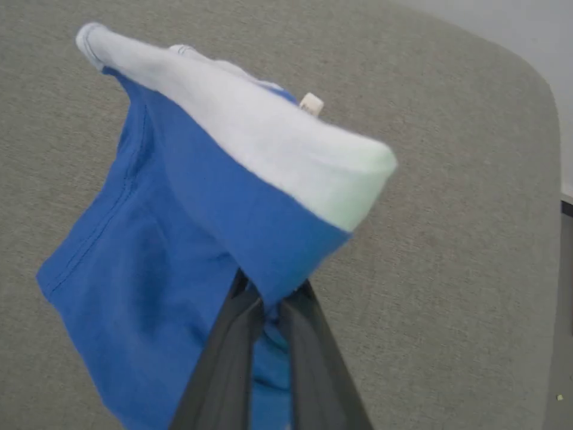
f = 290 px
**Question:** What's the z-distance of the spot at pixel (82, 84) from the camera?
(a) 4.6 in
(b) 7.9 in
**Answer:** b

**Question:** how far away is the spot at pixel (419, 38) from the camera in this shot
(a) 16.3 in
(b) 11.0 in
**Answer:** b

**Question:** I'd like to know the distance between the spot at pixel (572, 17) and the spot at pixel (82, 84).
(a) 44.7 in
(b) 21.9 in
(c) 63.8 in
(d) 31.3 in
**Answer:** b

